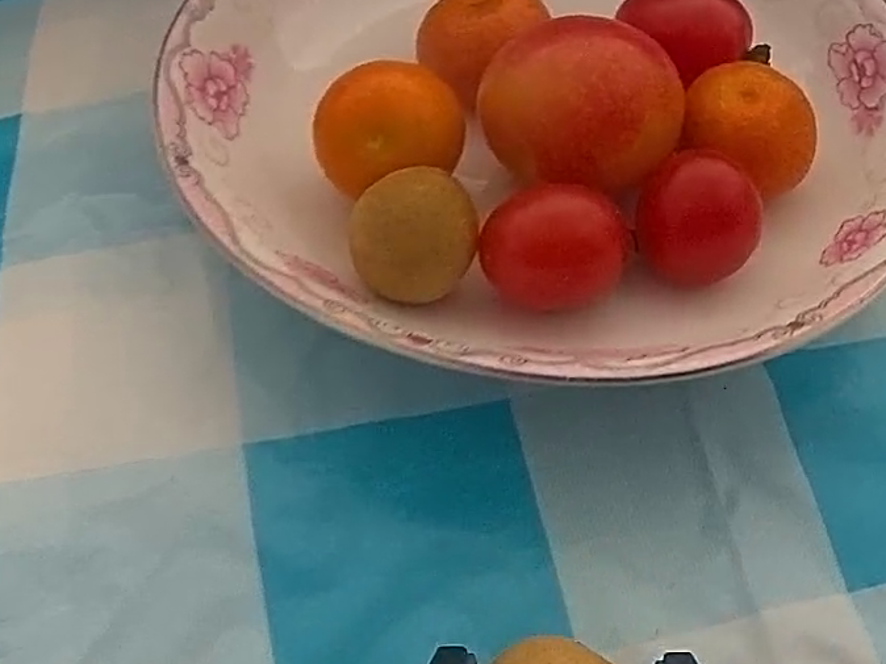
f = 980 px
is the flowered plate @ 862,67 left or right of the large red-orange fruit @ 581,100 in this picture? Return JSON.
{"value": "right"}
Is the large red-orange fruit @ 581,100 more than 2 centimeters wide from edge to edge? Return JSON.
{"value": true}
